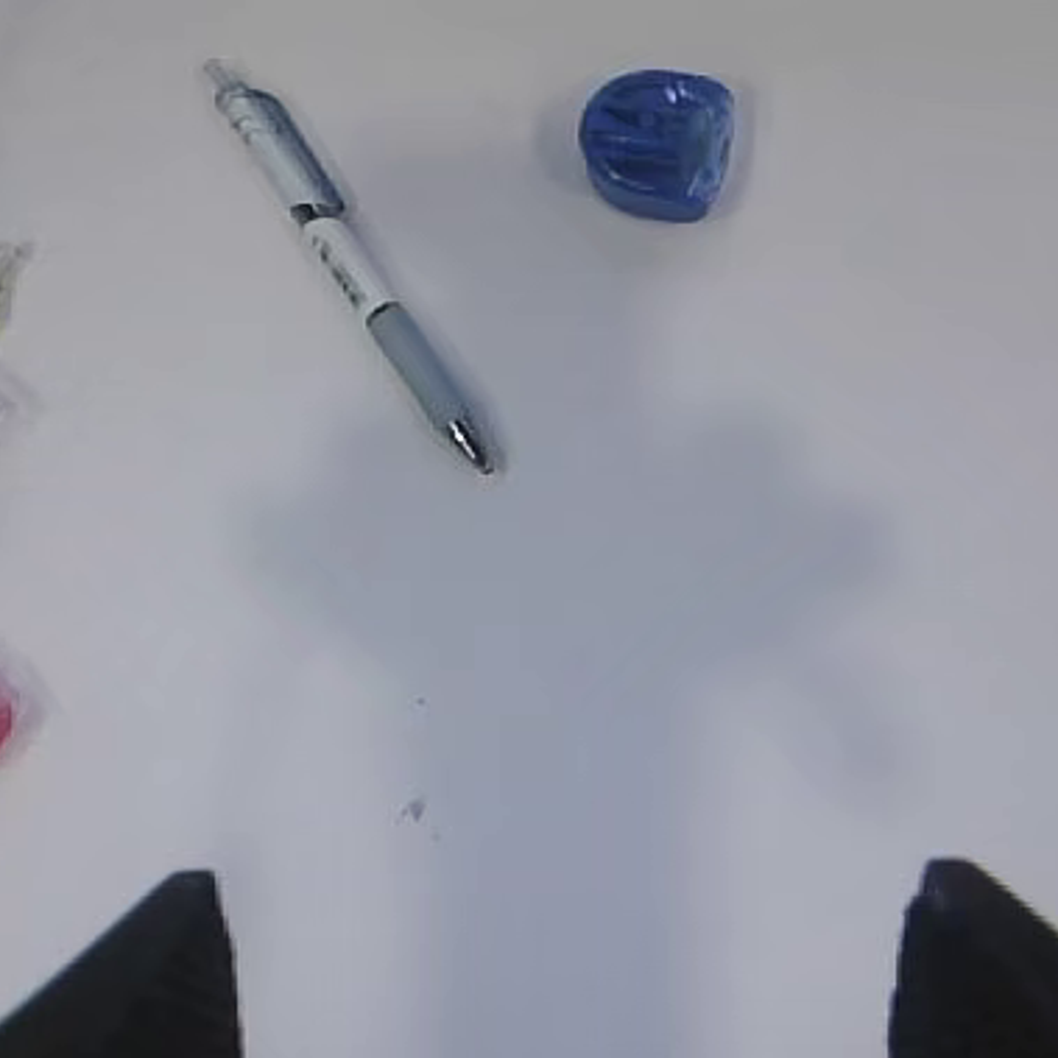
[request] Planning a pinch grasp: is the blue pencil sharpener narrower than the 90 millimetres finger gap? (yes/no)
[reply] Yes.
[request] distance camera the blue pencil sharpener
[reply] 376 millimetres.
